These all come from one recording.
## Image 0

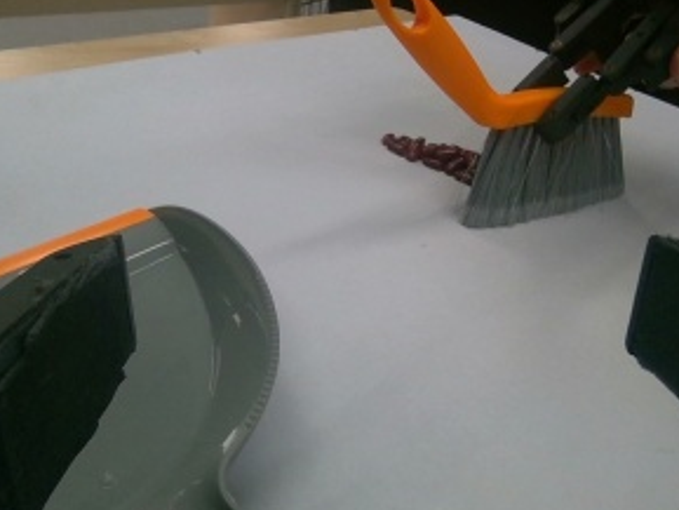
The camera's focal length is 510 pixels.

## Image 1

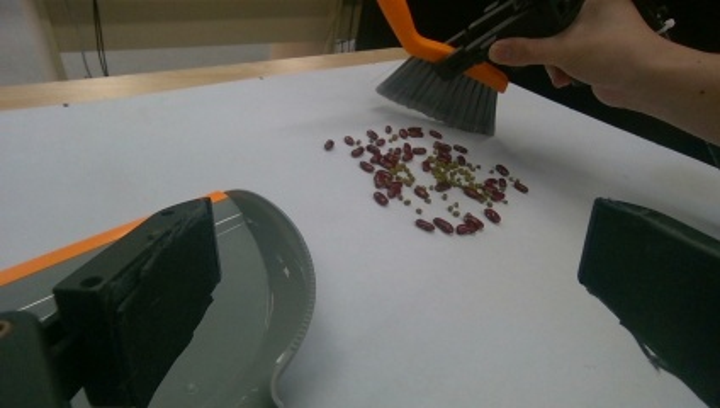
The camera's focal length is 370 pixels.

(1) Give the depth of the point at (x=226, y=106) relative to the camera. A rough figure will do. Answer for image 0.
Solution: About 37 centimeters
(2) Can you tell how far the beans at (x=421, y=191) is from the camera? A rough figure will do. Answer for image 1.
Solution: About 31 centimeters
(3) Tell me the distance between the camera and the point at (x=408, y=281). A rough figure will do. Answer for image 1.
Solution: About 24 centimeters
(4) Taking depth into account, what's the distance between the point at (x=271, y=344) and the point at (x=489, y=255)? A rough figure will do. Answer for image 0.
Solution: About 16 centimeters
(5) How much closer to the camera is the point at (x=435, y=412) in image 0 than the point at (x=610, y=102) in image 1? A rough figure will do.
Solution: 13 centimeters
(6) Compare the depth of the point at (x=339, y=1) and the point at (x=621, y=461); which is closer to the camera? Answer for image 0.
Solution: The point at (x=621, y=461)
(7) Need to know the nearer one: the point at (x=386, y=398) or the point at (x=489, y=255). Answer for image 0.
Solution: The point at (x=386, y=398)
